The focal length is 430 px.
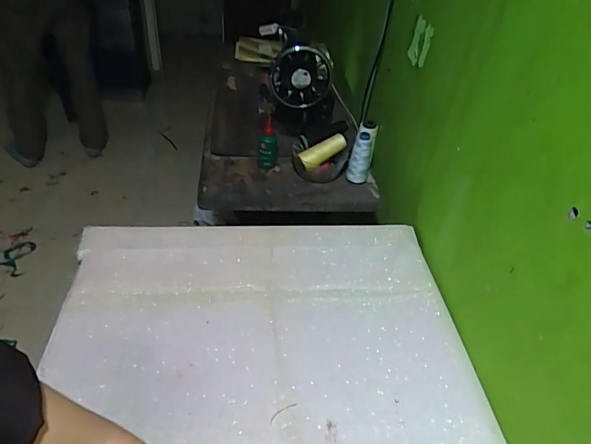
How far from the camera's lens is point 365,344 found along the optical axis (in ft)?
2.101

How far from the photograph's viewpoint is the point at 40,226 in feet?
5.752

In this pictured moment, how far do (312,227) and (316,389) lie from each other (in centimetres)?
31.1

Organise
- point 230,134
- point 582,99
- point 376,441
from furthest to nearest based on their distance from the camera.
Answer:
point 230,134
point 376,441
point 582,99

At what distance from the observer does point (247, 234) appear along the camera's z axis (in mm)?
778

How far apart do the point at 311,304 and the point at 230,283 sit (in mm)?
137

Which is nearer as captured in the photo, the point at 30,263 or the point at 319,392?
the point at 319,392

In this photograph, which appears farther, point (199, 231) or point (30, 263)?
point (30, 263)

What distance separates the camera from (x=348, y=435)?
21.27 inches

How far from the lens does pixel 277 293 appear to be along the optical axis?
0.699 metres

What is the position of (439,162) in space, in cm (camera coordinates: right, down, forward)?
(25.9, -10.6, 77.1)

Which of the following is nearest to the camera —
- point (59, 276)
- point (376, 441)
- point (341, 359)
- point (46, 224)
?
point (376, 441)

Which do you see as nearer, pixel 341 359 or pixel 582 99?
pixel 582 99

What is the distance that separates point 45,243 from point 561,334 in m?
1.769

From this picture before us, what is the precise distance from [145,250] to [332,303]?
329 mm

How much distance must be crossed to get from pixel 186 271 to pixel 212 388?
21.0 centimetres

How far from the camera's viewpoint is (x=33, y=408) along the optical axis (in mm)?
274

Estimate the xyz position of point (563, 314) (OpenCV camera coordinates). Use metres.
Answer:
(0.282, 0.097, 0.451)

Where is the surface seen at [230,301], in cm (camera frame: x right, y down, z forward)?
(-10.3, 12.7, 68.3)

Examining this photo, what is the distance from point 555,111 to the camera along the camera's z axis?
18.06 inches

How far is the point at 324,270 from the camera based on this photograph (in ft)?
2.410

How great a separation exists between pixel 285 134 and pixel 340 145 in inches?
6.80

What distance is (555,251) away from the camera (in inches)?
18.33
